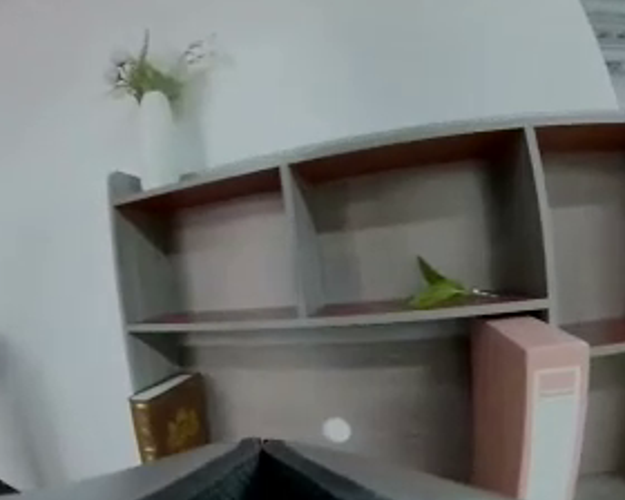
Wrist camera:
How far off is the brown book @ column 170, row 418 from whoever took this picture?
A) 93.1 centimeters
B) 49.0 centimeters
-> B
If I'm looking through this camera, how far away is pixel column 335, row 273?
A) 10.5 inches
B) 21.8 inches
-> B
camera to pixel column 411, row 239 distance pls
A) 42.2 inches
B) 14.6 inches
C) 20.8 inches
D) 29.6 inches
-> C
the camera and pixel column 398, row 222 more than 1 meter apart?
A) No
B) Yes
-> A
